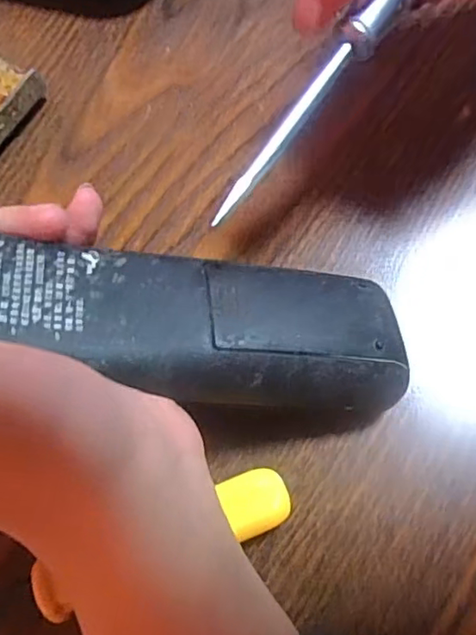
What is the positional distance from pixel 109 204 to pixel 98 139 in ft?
0.10

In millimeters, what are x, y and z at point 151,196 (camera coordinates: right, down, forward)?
(-34, -47, 232)

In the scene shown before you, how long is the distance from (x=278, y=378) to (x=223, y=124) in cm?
12.3

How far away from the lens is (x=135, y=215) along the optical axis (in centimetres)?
22.9

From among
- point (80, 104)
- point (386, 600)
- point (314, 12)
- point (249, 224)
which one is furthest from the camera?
point (80, 104)

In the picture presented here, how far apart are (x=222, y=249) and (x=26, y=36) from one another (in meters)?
0.14

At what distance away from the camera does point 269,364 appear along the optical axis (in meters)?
0.16

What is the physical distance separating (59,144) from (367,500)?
18.2 centimetres

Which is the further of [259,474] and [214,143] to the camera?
[214,143]

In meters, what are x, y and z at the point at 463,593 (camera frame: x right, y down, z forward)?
(0.070, 0.085, 0.176)

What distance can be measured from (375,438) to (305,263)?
67 millimetres

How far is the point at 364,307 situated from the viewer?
177 millimetres

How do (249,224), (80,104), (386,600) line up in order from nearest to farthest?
1. (386,600)
2. (249,224)
3. (80,104)

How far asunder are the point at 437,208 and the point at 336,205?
0.04m

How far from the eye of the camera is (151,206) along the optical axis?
23.1 centimetres

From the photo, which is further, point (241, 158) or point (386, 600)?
point (241, 158)

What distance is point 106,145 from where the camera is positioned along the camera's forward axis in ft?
0.79

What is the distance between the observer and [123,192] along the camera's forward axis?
9.17 inches

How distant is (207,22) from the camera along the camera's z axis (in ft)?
0.84

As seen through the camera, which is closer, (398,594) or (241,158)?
(398,594)

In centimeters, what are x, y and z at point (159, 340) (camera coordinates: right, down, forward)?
(-2.0, 0.6, 15.2)

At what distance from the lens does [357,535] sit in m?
0.18

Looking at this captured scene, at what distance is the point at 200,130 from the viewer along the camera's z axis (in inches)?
9.40
